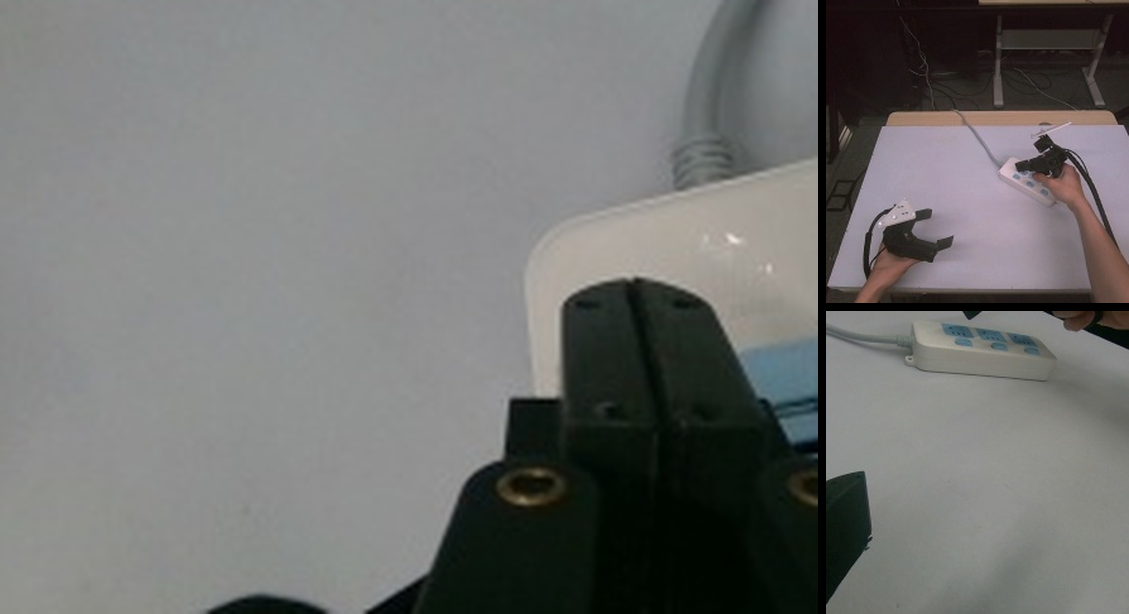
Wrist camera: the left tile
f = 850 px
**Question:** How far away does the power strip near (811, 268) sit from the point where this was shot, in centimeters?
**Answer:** 13.0 centimeters

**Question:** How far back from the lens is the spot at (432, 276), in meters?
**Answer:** 0.197 meters

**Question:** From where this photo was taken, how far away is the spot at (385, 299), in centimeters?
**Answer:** 20.1 centimeters

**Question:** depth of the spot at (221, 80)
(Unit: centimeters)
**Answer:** 25.9 centimeters

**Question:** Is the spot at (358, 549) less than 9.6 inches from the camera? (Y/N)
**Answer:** Y

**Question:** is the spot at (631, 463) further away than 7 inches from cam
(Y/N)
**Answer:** N

